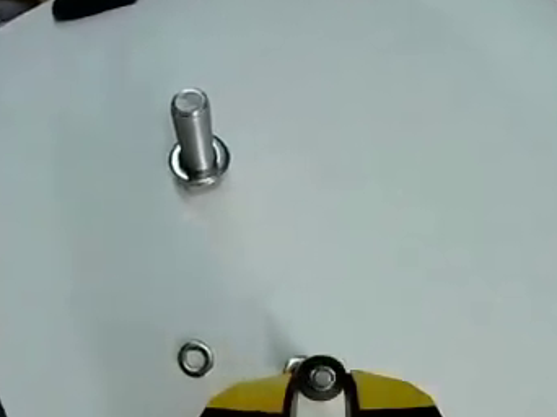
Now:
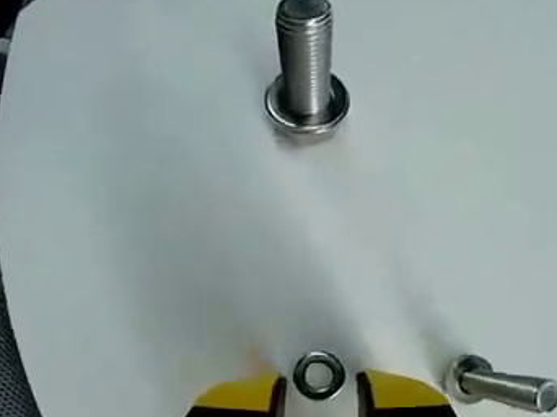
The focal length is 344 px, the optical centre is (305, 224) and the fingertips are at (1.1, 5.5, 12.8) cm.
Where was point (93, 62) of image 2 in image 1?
[48, 104]
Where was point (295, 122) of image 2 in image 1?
[189, 176]
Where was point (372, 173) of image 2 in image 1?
[243, 215]
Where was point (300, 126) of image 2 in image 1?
[193, 179]
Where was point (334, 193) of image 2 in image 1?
[214, 229]
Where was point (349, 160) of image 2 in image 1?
[230, 205]
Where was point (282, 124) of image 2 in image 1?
[180, 177]
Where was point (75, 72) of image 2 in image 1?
[33, 111]
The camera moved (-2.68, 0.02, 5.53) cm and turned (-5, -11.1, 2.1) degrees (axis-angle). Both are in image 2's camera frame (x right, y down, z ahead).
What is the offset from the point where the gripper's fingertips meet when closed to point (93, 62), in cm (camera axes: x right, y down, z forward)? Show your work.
In image 1: (48, 104)
Lens distortion: too large to triangulate
Depth by eye ≈ 18.4 cm
Right of the camera ≈ -14.6 cm
Down from the camera ≈ -11.1 cm
Offset = (right, down, depth) − fingertips = (-14.6, -11.1, 18.4) − (1.1, 5.5, 12.8) = (-15.7, -16.6, 5.6) cm
Between the fingers? no
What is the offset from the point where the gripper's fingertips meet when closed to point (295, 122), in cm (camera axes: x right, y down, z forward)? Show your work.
In image 1: (189, 176)
Lens distortion: too large to triangulate
Depth by eye ≈ 13.9 cm
Right of the camera = (x − centre x) × depth / focal length = (295 − 305) × 13.9 / 344 = -0.4 cm
Down from the camera = (y − centre y) × depth / focal length = (122 − 224) × 13.9 / 344 = -4.1 cm
Offset = (right, down, depth) − fingertips = (-0.4, -4.1, 13.9) − (1.1, 5.5, 12.8) = (-1.5, -9.6, 1.1) cm
Between the fingers? no
